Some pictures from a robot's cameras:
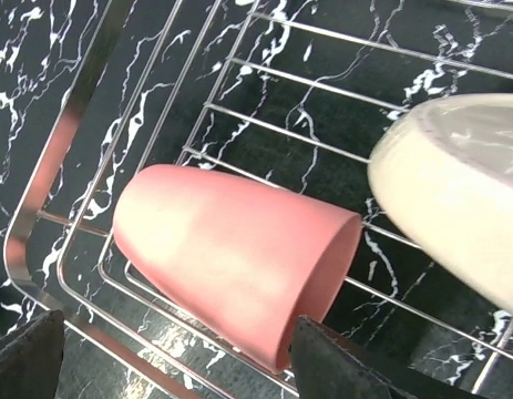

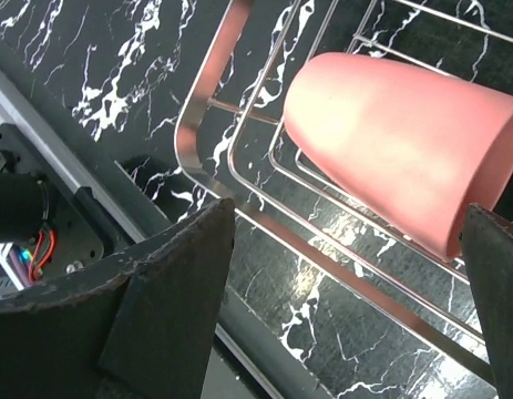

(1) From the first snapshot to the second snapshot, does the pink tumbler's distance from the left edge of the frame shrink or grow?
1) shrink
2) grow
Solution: 2
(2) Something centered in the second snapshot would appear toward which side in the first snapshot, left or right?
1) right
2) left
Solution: 2
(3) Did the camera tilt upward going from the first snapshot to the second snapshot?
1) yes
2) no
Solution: 2
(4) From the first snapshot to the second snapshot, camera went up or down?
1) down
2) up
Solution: 1
